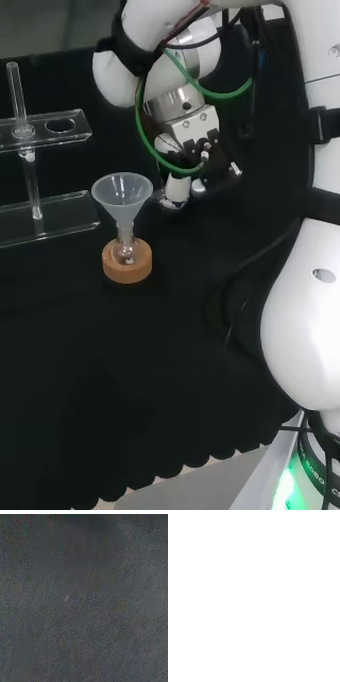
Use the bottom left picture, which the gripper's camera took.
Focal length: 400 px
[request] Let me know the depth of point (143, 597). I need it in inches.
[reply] around 4.8 inches
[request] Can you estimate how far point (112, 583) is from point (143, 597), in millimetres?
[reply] around 10 millimetres
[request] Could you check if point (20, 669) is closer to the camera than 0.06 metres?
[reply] no
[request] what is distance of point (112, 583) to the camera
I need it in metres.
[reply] around 0.122 metres
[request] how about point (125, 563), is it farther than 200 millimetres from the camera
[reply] no
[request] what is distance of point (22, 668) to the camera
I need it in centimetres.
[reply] around 11.1 centimetres
